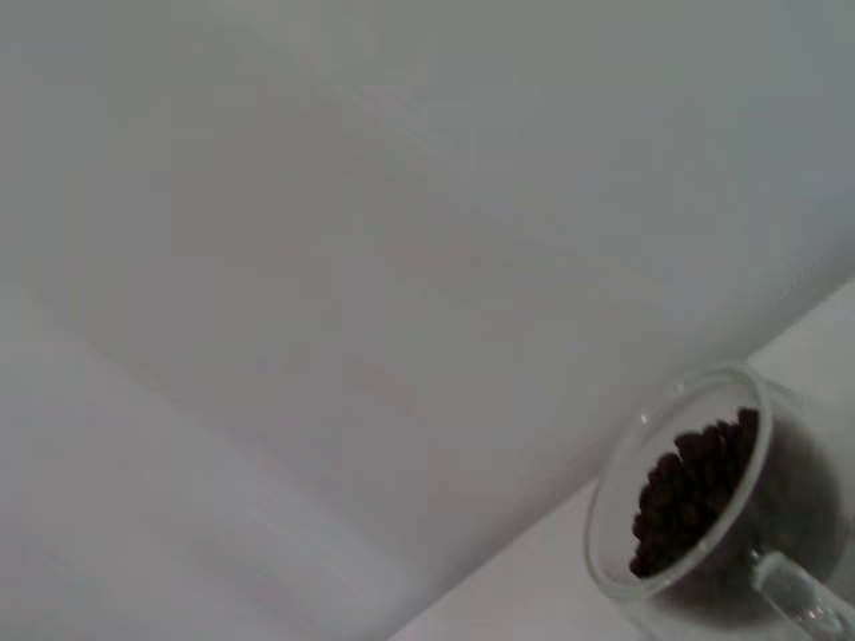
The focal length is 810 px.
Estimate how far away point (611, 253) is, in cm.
41.4
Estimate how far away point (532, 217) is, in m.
0.410
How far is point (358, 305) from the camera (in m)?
0.463
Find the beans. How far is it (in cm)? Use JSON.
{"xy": [695, 488], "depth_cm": 27.0}
